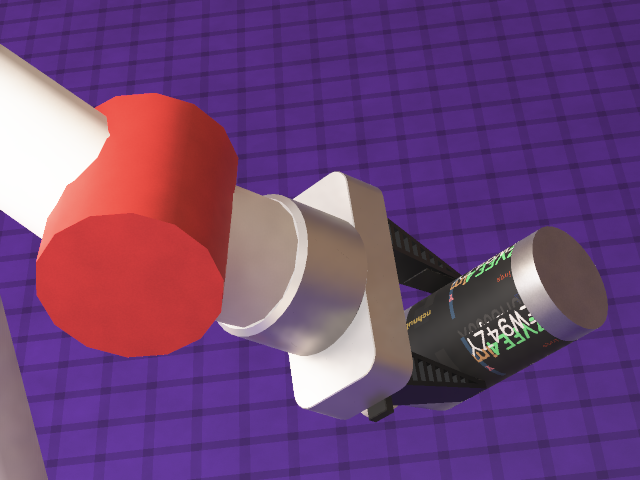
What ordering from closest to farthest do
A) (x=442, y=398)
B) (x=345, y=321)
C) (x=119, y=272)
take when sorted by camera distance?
(x=119, y=272) < (x=345, y=321) < (x=442, y=398)

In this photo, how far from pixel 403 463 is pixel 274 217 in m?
0.588

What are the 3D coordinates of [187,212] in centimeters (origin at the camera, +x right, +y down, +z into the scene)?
(-5.9, -1.2, 76.5)

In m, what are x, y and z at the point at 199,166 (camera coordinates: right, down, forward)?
(-0.055, -0.034, 0.794)

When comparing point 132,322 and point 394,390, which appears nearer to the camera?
point 132,322

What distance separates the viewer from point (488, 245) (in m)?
1.582

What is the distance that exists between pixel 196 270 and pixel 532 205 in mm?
890

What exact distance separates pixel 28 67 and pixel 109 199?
0.097m

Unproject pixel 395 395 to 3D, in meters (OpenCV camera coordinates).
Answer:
(0.039, 0.080, 0.886)

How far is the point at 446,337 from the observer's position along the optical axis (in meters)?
0.927

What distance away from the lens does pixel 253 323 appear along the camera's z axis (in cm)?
84.2

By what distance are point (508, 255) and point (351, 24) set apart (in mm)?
1026

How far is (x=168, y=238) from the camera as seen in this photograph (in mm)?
757

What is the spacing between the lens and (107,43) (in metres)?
1.935

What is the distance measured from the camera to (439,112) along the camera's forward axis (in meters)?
1.755

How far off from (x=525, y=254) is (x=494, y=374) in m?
0.073

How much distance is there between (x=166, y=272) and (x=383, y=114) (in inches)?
39.93

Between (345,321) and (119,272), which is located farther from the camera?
(345,321)

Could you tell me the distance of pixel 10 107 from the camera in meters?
0.794

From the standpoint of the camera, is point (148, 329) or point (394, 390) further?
point (394, 390)

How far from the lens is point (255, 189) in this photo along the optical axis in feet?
5.545

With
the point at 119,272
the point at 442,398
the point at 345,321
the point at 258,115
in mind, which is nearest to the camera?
the point at 119,272

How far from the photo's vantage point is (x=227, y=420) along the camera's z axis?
1.443 meters
